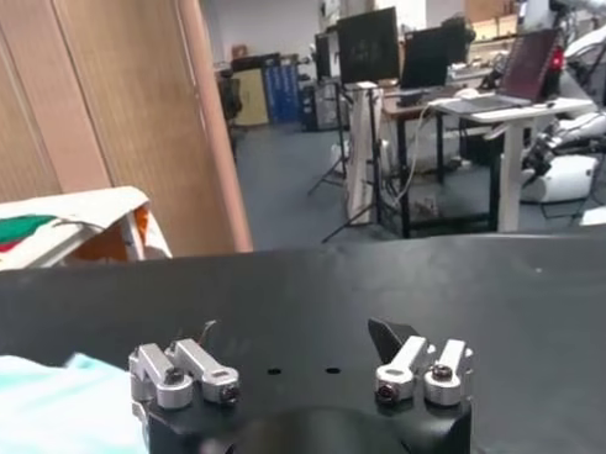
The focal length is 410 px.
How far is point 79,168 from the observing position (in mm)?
1936

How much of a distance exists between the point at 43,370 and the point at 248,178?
3907 mm

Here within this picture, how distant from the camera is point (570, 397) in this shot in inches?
13.37

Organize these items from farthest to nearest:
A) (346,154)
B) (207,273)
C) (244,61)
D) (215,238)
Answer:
(244,61)
(346,154)
(215,238)
(207,273)

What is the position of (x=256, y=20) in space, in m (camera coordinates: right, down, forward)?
(-0.711, -3.085, 6.063)

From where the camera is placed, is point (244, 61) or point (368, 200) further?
point (244, 61)

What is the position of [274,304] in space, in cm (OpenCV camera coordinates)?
(-3.8, 10.0, 52.3)

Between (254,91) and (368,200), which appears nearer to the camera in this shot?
(368,200)

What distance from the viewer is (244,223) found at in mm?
1703

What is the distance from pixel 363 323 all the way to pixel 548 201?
8.419 ft

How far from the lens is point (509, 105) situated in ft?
4.92

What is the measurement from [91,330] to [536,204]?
2719mm

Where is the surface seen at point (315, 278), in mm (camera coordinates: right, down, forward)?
(16, 72, 570)

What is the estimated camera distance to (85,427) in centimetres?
33.2

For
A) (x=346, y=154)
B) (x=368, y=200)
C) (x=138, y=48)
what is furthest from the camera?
(x=346, y=154)

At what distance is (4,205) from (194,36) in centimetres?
83.3

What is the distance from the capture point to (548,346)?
15.54 inches

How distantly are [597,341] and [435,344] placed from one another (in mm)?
145

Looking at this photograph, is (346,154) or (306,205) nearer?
(306,205)

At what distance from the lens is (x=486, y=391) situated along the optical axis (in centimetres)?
35.4

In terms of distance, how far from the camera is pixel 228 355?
439mm

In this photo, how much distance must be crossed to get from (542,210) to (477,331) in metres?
2.45

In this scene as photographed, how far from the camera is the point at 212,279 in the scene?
606 mm
